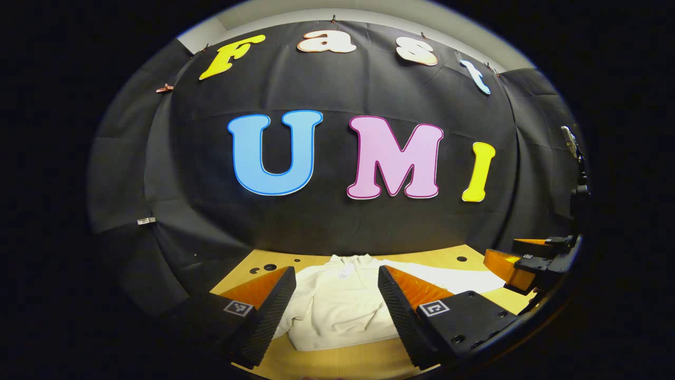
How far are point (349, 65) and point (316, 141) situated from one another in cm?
38.3

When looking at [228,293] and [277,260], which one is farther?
[277,260]

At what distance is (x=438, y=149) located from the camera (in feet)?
1.823

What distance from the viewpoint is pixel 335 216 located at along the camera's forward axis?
619mm

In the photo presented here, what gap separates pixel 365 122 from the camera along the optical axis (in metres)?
0.524

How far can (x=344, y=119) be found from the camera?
1.721 ft

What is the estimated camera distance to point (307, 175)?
55.0cm

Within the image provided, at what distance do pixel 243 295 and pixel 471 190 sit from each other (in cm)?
87.1

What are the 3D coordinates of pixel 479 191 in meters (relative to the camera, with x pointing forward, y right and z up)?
(0.601, 0.690, 0.008)

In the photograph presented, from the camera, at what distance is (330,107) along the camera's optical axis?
20.16 inches

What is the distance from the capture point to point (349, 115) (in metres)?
0.523

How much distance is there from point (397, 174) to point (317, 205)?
314 millimetres

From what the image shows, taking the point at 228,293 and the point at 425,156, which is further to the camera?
the point at 425,156

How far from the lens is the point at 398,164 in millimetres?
562

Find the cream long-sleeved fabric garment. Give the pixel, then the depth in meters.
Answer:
[338,311], 0.364 meters

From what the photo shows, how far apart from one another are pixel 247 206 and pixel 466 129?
100.8cm

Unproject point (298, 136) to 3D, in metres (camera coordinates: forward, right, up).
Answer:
(0.516, -0.124, 0.208)
